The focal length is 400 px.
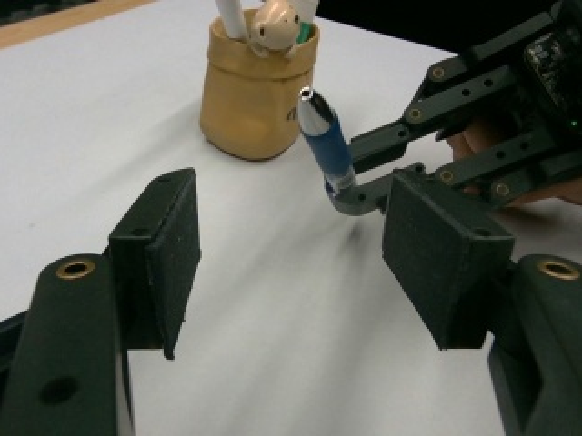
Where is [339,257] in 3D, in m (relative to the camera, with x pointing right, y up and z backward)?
(0.027, -0.022, -0.226)

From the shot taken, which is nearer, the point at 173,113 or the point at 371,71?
the point at 173,113

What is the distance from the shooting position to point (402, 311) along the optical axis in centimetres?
20.5

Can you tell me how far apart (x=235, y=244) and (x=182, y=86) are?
0.191 metres

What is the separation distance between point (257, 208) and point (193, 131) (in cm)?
9.4

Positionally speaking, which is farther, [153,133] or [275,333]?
[153,133]

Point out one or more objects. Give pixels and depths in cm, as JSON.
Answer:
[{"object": "small sack", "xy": [255, 97], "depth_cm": 24.7}, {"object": "little figure-topped pen", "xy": [277, 22], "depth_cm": 21.1}]

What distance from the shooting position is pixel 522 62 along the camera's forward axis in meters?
0.181

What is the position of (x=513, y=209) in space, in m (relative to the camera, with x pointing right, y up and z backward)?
(0.151, 0.006, -0.279)

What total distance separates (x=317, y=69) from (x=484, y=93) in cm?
24.9

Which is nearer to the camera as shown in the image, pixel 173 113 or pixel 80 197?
pixel 80 197

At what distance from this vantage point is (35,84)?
1.036ft

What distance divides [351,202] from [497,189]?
60 millimetres

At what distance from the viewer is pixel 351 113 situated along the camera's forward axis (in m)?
0.347

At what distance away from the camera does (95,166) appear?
25.4cm

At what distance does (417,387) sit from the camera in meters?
0.177

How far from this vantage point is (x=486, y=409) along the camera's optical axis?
0.173 m

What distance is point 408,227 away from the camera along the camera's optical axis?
98 mm
